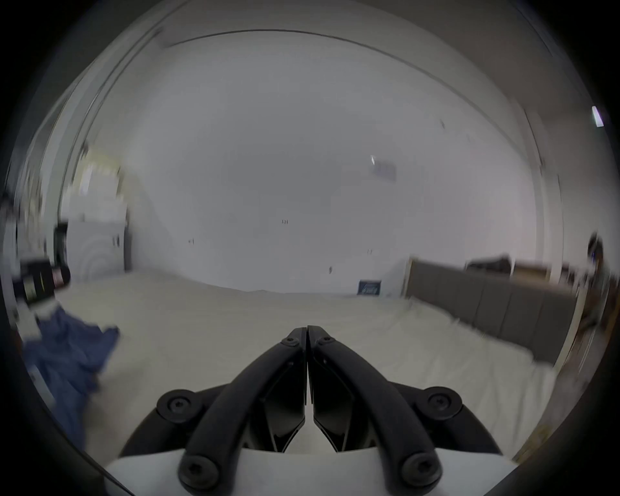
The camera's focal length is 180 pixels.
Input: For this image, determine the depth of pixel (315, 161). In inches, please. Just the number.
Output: 45.9
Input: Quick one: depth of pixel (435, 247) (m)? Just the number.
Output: 1.350
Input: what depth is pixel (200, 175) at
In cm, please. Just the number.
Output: 106.5
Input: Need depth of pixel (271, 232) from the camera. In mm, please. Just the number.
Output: 1165
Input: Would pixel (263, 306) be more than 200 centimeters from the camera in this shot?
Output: nope
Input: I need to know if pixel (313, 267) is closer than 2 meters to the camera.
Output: yep
